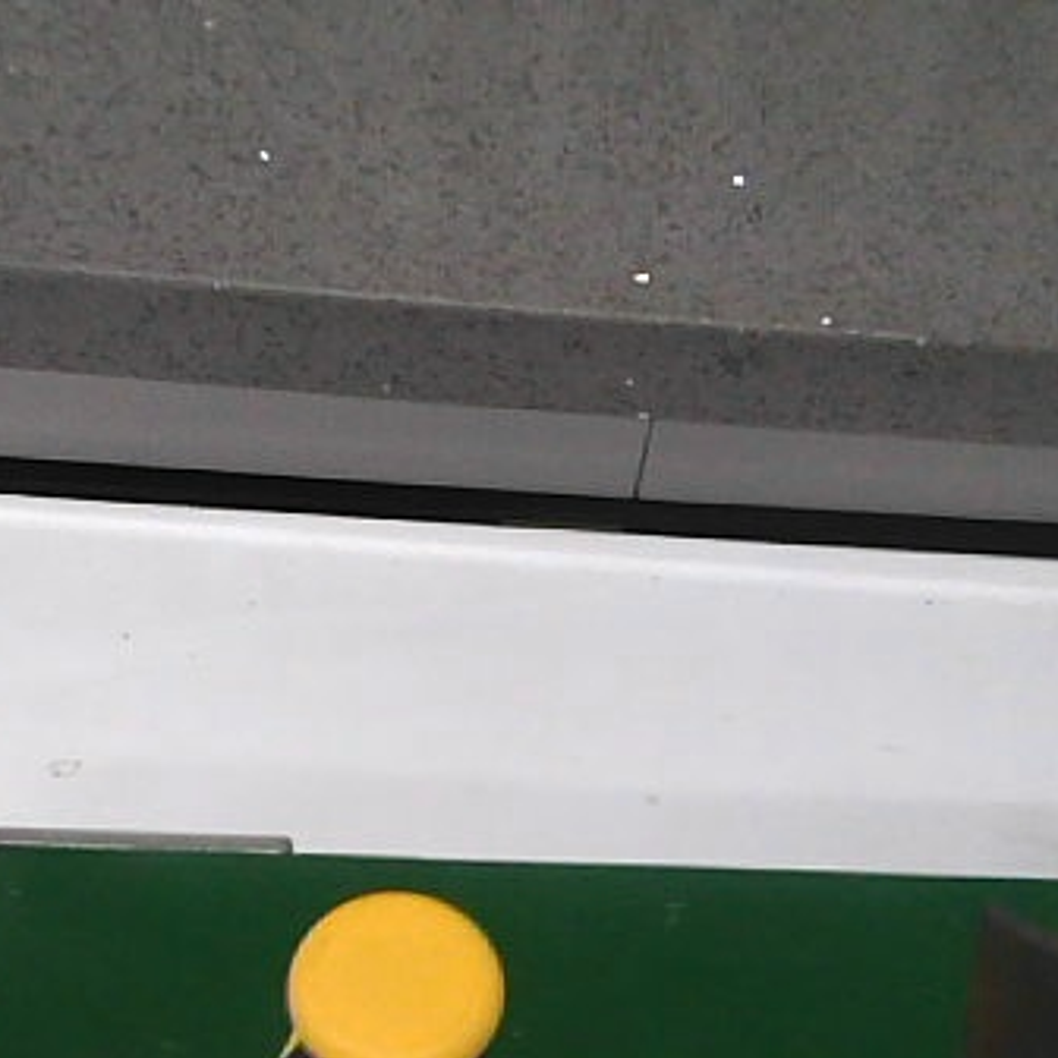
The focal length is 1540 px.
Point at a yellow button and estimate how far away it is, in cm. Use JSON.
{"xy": [395, 977], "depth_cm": 26.8}
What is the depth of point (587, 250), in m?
0.500
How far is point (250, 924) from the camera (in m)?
0.364
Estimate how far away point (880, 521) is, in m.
0.546
